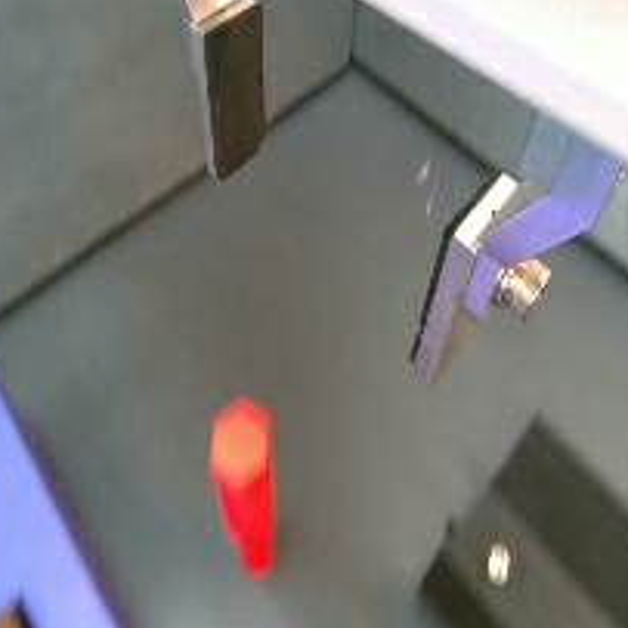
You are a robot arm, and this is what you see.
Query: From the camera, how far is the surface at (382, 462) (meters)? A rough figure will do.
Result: Roughly 0.28m
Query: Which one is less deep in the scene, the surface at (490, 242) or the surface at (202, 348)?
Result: The surface at (490, 242)
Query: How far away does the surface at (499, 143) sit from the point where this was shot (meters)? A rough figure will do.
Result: Roughly 0.39m
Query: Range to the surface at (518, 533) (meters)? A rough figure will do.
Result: Roughly 0.26m
